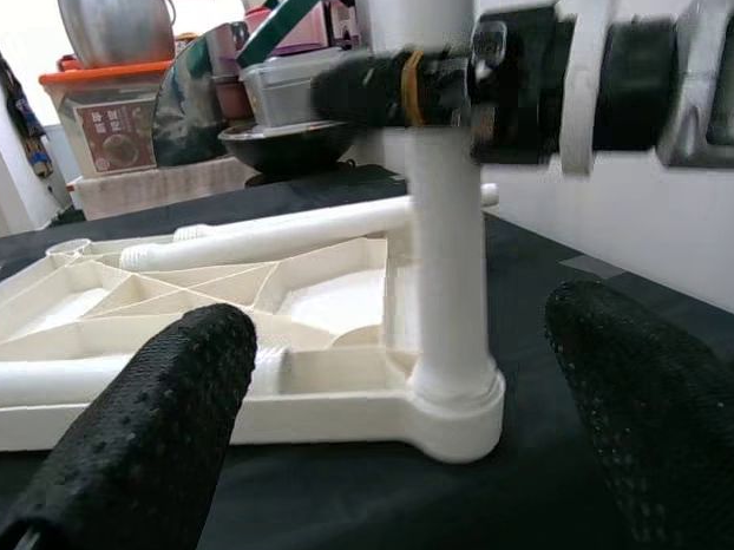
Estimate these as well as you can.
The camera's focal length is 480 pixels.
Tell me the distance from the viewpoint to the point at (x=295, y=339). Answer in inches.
13.1 inches
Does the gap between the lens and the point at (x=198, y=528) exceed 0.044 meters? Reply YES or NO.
YES
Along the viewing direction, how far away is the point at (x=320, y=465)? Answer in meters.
0.247 meters
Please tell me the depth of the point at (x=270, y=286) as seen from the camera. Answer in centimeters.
42.6 centimeters
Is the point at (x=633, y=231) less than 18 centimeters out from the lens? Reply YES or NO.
NO
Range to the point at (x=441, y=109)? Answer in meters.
0.180 meters
